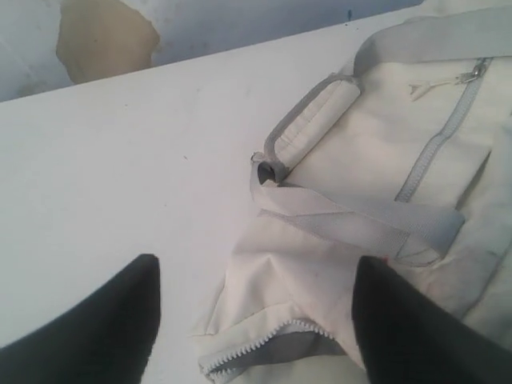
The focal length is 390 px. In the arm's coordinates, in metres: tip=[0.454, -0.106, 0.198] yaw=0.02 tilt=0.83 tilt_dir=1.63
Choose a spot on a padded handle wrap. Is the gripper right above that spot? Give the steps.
Padded handle wrap: at (312, 120)
Spot straight below the gripper: (267, 331)
Offset right in the picture ≈ 0.046 m
Offset up in the picture ≈ 0.199 m
Picture right, in the arm's axes = (cos(yaw), sin(yaw)) = (cos(0.02), sin(0.02)) = (1.000, 0.020)
Picture up, in the arm's axes = (-sin(yaw), cos(yaw)) = (-0.020, 1.000)
Move = offset right × picture right + offset up × picture up = 0.046 × (1.000, 0.020) + 0.199 × (-0.020, 1.000) = (0.042, 0.200) m
Target = tip + move = (0.454, -0.106) + (0.042, 0.200) = (0.496, 0.094) m
Distance to move = √(0.042² + 0.200²) = 0.204 m
Lined up (within 0.02 m)? 0.204 ≥ 0.02, so no
